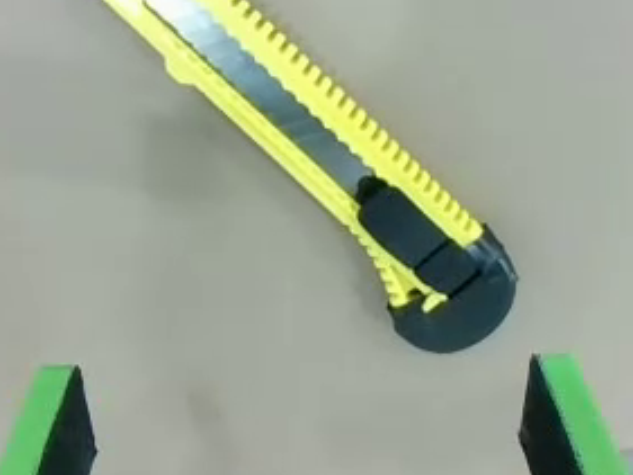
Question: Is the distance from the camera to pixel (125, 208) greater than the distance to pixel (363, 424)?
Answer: No

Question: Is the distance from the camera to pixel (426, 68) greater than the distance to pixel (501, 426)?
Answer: No

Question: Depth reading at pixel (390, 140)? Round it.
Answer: Roughly 0.20 m

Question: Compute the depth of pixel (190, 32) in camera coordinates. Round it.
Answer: Roughly 0.19 m

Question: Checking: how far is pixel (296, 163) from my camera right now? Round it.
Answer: Roughly 0.21 m

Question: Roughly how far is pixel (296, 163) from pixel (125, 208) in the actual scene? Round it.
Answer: Roughly 0.05 m

